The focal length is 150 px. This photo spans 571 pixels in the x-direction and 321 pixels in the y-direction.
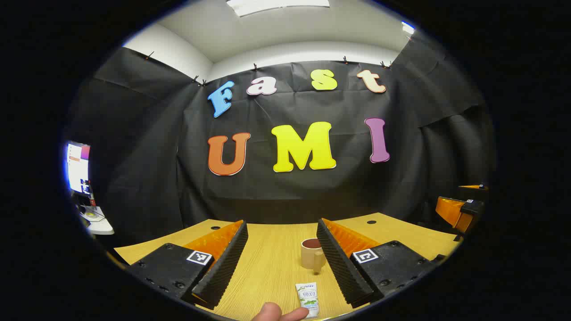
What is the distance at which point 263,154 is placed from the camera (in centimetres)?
91.4

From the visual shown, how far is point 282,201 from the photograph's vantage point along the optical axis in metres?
0.872

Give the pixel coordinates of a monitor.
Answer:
(78,167)

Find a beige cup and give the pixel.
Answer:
[311, 253]

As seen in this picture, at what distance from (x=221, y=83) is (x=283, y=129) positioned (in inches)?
31.58

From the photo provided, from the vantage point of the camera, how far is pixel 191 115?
978 millimetres

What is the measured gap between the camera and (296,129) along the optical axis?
0.918m

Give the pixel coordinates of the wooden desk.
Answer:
(272,267)

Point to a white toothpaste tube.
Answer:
[308, 299]

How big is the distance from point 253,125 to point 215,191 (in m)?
0.592

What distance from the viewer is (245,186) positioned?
2.934ft

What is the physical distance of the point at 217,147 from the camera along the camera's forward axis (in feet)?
3.052

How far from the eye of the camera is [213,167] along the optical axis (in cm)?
91.9

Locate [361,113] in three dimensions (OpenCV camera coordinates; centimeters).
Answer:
(55.5, -41.1, 85.9)

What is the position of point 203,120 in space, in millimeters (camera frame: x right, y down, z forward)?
(-650, -396, 971)

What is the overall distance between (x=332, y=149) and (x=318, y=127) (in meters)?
0.191

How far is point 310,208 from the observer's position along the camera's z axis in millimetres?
848

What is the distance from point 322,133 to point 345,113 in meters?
0.263
